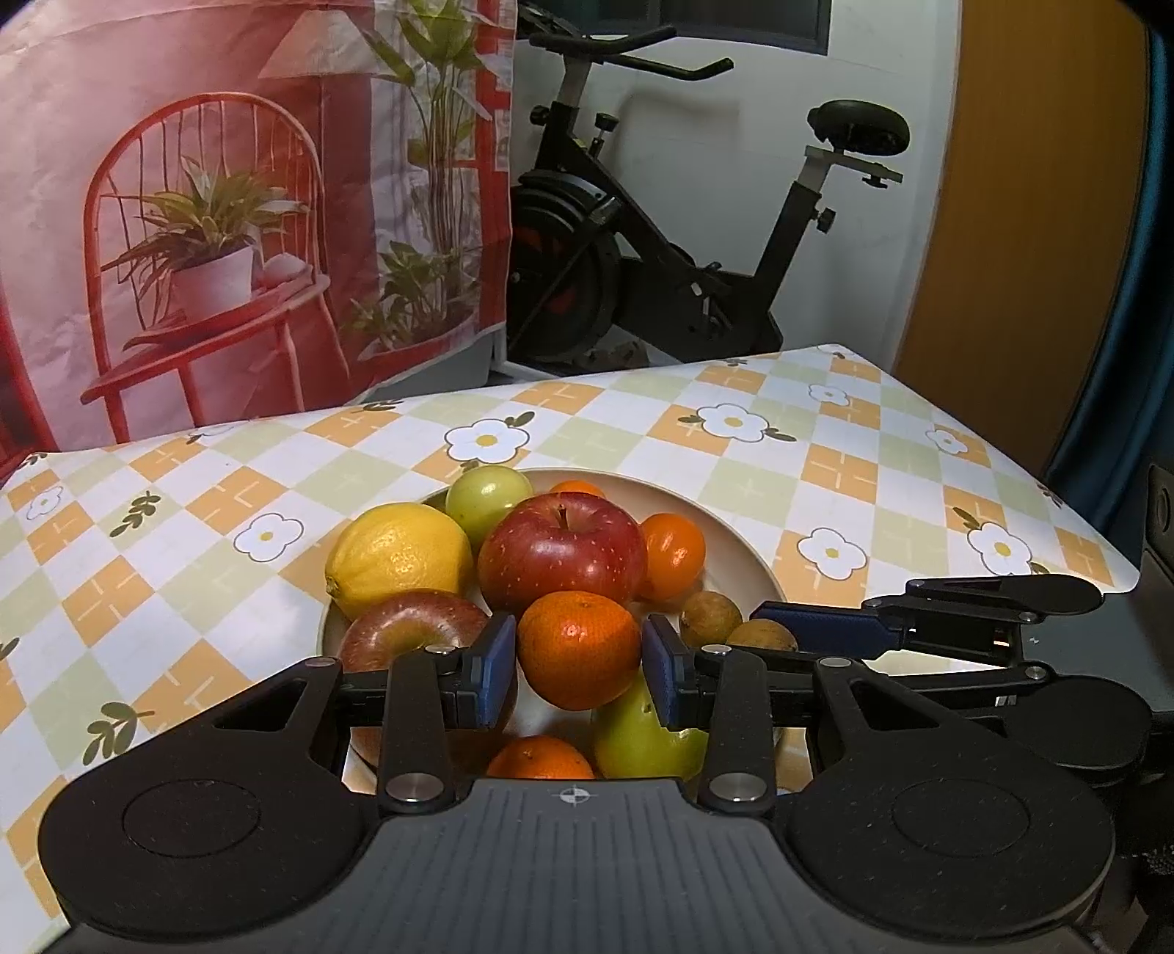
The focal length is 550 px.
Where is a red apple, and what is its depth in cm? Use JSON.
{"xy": [556, 541], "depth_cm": 19.9}
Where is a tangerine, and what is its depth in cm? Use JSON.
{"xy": [577, 641], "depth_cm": 14.7}
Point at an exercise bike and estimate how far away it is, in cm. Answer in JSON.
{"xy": [572, 286], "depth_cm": 127.2}
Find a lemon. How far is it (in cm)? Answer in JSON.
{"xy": [393, 548], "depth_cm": 20.0}
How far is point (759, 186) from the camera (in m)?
1.159
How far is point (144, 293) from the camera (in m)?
0.532
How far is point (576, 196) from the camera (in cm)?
112.8
